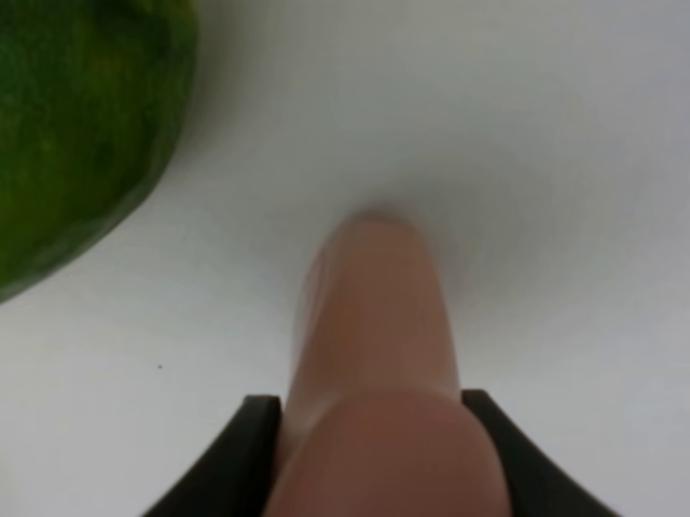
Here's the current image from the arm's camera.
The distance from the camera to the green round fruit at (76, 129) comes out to 4 inches.
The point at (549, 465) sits 4 inches from the camera.
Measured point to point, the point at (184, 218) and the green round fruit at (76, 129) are 2 inches apart.
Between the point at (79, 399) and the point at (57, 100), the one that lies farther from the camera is the point at (79, 399).
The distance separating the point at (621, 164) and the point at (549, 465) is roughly 3 inches.
